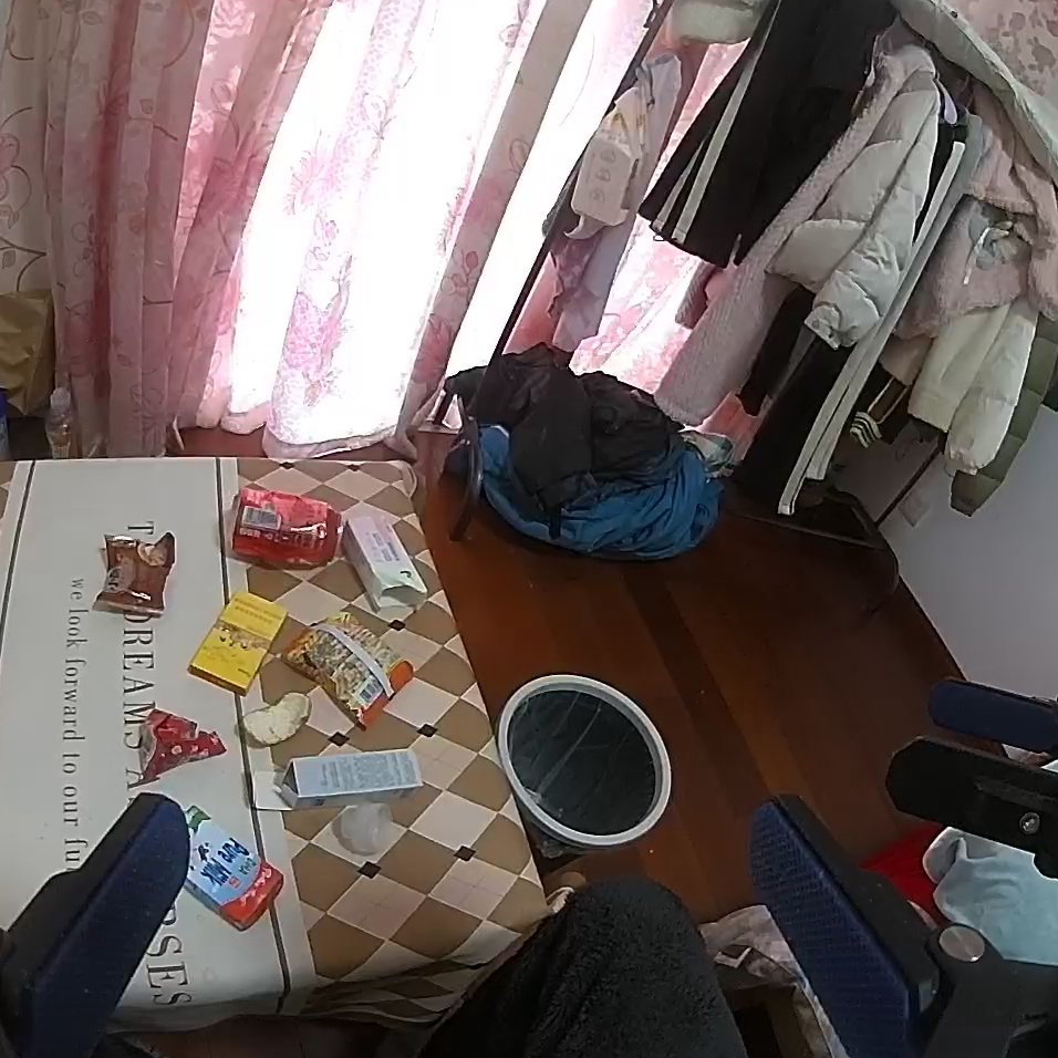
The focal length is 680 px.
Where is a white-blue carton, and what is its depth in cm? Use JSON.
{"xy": [349, 774], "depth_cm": 50.6}
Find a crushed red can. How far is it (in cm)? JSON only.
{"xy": [283, 526], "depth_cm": 62.2}
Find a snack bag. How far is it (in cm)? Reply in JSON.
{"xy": [349, 661], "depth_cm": 58.5}
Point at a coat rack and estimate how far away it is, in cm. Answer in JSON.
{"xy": [881, 211], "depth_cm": 84.0}
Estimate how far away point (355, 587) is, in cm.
67.1
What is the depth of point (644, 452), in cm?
133.2
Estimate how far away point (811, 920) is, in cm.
8.6
